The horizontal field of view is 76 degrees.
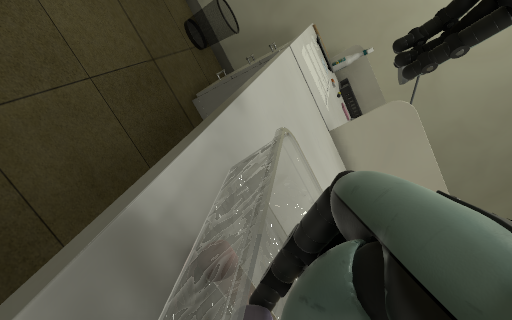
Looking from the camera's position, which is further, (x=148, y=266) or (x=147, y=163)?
(x=147, y=163)

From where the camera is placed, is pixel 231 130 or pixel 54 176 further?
pixel 54 176

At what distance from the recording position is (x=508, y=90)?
7.219 ft

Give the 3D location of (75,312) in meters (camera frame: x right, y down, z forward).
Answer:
(-0.067, 0.056, 0.122)

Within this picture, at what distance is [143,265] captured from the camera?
0.519 ft

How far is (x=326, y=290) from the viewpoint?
0.086m

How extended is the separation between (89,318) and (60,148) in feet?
3.430

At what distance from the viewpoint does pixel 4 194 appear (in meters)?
0.825

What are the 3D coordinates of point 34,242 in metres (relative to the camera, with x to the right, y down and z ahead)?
(-0.572, 0.213, 0.848)

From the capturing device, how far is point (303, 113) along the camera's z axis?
67.2cm

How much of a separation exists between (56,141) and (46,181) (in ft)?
0.464

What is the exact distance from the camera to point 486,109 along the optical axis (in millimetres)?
2275

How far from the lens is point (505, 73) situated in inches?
85.14

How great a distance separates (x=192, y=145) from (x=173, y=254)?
0.086 m

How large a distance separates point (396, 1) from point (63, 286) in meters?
2.464

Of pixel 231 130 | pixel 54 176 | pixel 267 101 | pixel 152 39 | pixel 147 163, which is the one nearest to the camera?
pixel 231 130

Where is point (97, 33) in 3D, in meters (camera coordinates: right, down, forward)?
(-0.660, -0.527, 1.368)

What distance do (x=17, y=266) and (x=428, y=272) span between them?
0.978 metres

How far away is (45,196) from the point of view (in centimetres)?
91.8

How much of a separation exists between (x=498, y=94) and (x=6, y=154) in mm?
2703

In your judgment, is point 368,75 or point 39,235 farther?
point 368,75

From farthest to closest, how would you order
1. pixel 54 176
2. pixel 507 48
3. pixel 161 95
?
pixel 507 48 > pixel 161 95 > pixel 54 176

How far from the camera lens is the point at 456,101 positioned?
2.292 m
